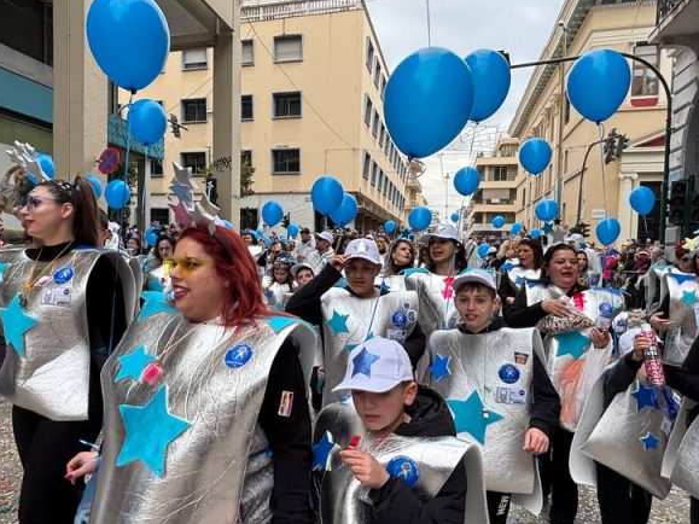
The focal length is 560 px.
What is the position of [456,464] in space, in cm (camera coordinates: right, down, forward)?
(32, 61, 168)

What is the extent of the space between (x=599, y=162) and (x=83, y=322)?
3513 cm

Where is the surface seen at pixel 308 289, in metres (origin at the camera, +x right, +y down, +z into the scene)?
(-0.28, 0.18, 3.67)

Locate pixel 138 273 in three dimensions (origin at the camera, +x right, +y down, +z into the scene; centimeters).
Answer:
(-99, 6, 256)

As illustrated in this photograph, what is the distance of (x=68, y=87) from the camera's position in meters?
8.40

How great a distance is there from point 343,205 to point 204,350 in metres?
13.1

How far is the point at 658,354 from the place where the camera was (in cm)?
254

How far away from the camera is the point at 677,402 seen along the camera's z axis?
9.70 feet

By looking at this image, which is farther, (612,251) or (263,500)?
(612,251)

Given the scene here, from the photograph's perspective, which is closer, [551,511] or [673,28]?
[551,511]

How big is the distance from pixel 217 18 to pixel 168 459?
1410cm

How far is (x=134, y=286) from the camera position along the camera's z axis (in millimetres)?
2469

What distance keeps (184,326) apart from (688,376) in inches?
75.8

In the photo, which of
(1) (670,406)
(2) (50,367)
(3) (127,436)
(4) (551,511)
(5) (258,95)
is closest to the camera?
(3) (127,436)

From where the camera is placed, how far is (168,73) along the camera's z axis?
3108 cm

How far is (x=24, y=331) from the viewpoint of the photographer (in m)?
2.26

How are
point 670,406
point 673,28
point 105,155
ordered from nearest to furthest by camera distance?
point 670,406, point 105,155, point 673,28

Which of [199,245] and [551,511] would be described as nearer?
[199,245]

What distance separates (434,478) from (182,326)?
907 mm

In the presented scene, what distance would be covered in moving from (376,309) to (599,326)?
133 cm

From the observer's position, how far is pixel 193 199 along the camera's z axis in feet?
5.83

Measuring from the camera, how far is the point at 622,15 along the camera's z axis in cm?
3105

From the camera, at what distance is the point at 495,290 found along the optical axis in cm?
289
